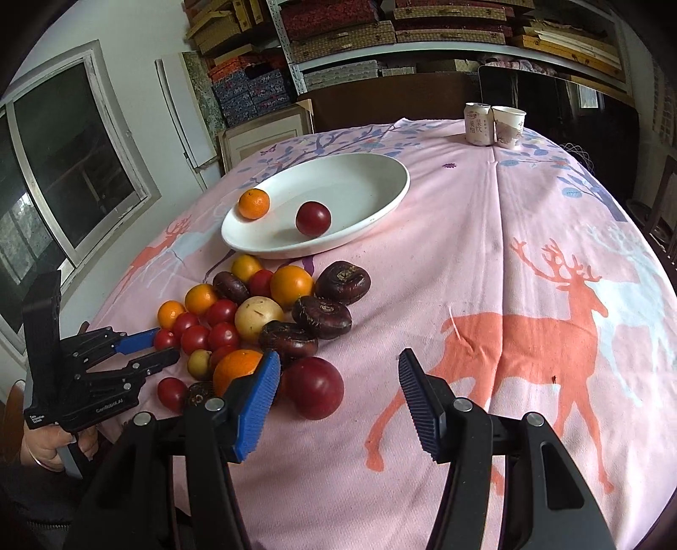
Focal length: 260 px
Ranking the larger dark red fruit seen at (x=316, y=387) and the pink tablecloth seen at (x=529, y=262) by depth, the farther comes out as the pink tablecloth.
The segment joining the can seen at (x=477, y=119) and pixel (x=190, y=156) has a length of 154.7 centimetres.
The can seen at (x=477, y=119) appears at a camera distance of 38.8 centimetres.
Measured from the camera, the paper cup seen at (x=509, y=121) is 34.9 centimetres away.
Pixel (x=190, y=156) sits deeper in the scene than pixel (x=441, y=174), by 89.9 centimetres.
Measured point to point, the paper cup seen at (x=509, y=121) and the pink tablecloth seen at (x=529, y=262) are 37.0 centimetres apart.
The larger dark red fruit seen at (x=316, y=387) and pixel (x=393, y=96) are 133.8 centimetres apart.
